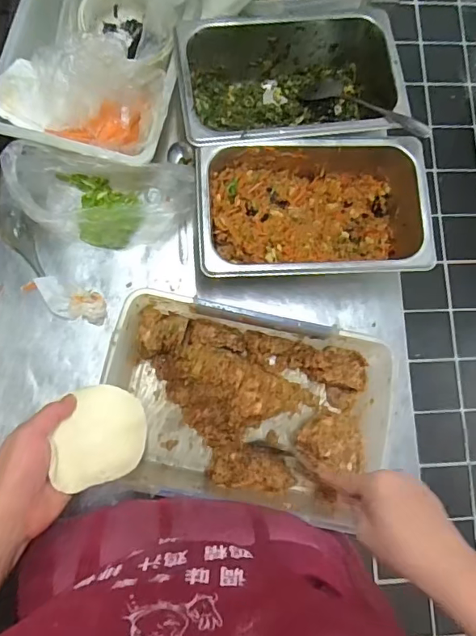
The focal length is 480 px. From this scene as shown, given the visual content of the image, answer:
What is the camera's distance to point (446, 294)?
1380 mm

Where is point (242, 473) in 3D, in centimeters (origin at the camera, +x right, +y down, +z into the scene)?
(0.4, 17.6, 54.1)

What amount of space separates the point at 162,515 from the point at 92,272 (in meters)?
0.313

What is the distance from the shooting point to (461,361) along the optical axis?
133.1 centimetres

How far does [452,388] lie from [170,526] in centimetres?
115.9

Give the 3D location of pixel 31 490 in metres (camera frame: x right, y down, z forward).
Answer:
(-0.170, 0.143, 0.392)

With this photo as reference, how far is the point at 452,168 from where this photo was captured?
4.680 feet

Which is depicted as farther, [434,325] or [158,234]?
[434,325]

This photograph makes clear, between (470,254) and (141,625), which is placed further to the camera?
(470,254)

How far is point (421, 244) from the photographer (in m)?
0.539

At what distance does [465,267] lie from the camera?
1400mm

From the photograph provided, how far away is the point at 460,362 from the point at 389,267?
932 millimetres

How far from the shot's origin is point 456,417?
4.383ft

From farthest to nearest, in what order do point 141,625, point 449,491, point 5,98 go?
point 449,491 > point 5,98 > point 141,625

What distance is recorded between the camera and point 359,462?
52.9 cm

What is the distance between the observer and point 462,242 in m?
1.413

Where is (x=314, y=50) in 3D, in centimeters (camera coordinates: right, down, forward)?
(9.7, -33.7, 60.4)

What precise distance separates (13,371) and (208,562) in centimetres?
37.5

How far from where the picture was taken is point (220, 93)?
61.7 centimetres

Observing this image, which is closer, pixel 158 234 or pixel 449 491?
pixel 158 234

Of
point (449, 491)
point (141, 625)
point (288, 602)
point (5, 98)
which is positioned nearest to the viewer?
point (141, 625)

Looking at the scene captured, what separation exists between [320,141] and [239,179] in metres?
0.101
